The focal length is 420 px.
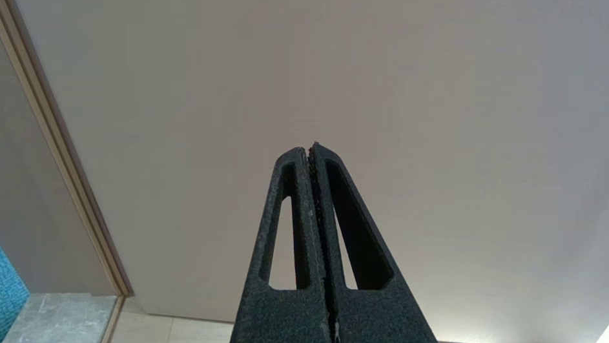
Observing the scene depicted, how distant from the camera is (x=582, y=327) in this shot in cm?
81.9

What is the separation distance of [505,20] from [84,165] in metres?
0.662

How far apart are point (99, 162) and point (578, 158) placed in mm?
730

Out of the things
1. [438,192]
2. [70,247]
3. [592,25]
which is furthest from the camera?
[70,247]

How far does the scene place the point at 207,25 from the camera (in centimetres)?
54.4

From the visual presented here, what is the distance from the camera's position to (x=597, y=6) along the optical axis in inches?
19.58

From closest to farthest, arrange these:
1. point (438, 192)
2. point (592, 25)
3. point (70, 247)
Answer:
point (592, 25)
point (438, 192)
point (70, 247)

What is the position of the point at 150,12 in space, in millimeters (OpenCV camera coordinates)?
(-201, -209, 540)

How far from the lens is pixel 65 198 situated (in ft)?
2.539

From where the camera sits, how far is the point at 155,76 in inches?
23.29

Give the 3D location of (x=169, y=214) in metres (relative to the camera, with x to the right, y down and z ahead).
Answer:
(-0.244, 0.077, 0.745)

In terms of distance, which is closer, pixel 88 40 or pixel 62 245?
pixel 88 40

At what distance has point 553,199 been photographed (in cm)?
65.3

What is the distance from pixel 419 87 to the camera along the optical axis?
56.8cm

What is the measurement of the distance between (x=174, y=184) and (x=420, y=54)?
0.433m

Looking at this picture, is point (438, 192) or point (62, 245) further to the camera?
point (62, 245)

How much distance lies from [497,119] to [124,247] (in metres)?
0.690

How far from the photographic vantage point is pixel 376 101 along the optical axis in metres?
0.585

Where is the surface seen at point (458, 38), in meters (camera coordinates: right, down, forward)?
(0.185, -0.161, 0.528)

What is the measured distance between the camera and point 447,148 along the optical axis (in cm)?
61.7

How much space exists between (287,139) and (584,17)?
38.5 centimetres

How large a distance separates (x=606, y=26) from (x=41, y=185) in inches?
35.47

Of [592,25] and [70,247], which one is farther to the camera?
[70,247]
